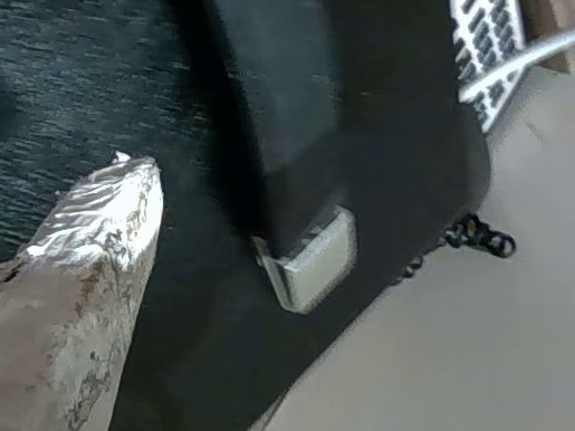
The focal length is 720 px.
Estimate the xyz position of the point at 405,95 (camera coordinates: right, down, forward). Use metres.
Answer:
(0.037, -0.037, 0.220)

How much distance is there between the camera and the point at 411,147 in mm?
231

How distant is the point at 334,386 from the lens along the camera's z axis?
48.2 centimetres

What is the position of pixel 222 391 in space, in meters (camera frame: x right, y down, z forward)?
(-0.018, 0.052, 0.215)

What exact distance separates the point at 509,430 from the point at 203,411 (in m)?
0.253

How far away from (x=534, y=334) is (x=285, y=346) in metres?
0.251

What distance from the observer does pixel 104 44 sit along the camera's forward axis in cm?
16.6

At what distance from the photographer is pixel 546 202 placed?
0.452m

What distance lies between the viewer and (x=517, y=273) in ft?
1.455

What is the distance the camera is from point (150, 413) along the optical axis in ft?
0.681

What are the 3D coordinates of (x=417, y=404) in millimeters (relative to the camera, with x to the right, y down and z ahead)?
(82, 119, 443)

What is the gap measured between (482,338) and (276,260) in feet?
0.936

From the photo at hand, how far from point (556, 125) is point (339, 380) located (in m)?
0.227

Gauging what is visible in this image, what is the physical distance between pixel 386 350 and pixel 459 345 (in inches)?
2.02

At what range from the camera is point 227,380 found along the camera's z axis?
0.213 metres

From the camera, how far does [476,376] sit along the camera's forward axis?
429 millimetres

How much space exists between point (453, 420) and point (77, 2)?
1.130 feet

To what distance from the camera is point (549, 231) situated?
1.452ft
